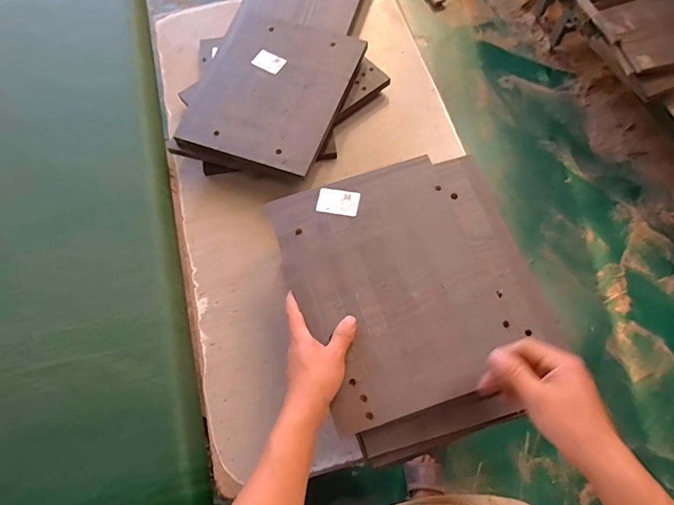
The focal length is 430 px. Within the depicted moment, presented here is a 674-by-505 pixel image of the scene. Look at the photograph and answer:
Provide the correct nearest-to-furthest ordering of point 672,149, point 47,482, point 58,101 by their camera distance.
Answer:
point 47,482
point 58,101
point 672,149

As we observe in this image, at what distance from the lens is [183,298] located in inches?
28.93

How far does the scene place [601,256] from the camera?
61.56 inches

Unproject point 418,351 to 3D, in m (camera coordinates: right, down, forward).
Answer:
(0.103, 0.126, 0.536)

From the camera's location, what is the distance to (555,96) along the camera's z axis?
1.83m

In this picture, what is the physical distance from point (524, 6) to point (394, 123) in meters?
1.61

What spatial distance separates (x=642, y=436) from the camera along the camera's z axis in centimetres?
137.0

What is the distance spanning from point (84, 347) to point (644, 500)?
74.7cm

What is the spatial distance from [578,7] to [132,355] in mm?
1973

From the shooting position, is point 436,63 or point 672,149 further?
point 436,63

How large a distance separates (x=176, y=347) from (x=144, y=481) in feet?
0.63

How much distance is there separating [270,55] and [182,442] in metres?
0.72

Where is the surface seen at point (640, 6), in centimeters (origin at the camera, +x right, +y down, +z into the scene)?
(104.9, -84.9, 151.0)

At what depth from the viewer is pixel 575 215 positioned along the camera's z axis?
5.539ft

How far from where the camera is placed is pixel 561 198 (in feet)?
5.63

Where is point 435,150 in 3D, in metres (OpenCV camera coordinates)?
(0.196, -0.201, 0.854)

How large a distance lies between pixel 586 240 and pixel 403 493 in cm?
109.8

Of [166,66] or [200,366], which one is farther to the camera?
[166,66]

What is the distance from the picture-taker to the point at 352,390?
532 mm

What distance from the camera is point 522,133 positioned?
5.869ft

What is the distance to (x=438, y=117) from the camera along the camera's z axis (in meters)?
0.88

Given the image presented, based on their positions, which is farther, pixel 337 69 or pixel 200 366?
pixel 337 69

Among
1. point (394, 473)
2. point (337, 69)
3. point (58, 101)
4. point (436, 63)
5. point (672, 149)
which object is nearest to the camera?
point (337, 69)
